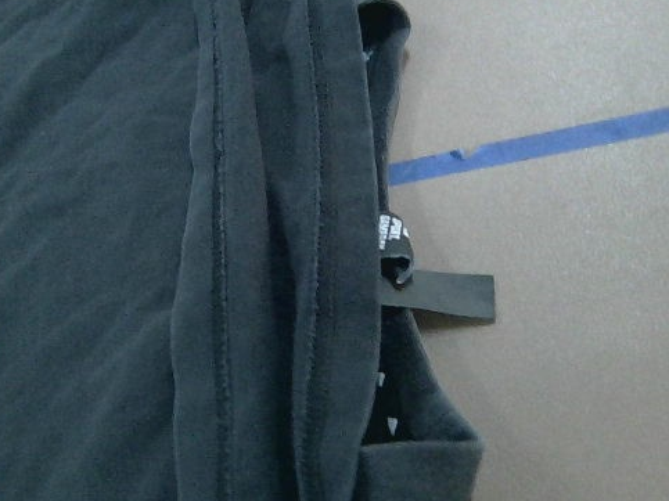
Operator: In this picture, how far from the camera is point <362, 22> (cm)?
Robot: 26.0 cm.
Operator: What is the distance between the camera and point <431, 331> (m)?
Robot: 0.211 m.
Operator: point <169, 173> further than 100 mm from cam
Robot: Yes.
